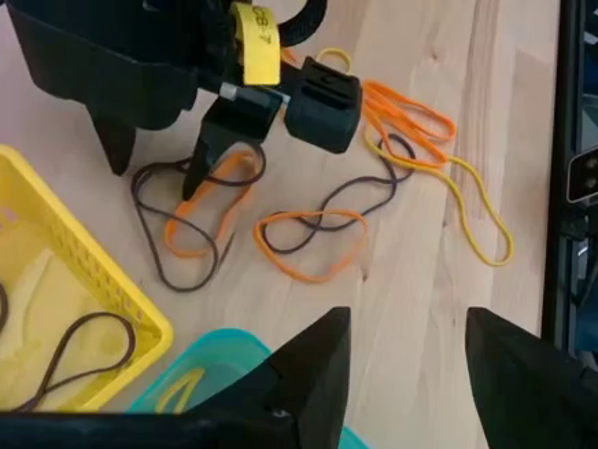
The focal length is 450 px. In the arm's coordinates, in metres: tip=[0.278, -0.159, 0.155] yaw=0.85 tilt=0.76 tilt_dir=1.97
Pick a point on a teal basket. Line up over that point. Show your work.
Teal basket: pixel (228, 350)
Where the gripper would land: (266, 368)
Gap right in the picture ≈ -0.027 m
Gap up in the picture ≈ 0.005 m
Picture right, in the arm's axes = (cos(yaw), sin(yaw)) = (cos(0.85), sin(0.85)) = (0.660, 0.751)
Picture up, in the arm's axes = (-sin(yaw), cos(yaw)) = (-0.751, 0.660)
Move = gap right × picture right + gap up × picture up = -0.027 × (0.660, 0.751) + 0.005 × (-0.751, 0.660) = (-0.022, -0.017) m
Goal = tip + move = (0.278, -0.159) + (-0.022, -0.017) = (0.256, -0.176) m
Length of the move = √((-0.022)² + (-0.017)²) = 0.028 m
Lined up before moving (within 0.02 m)? 0.028 ≥ 0.02, so no
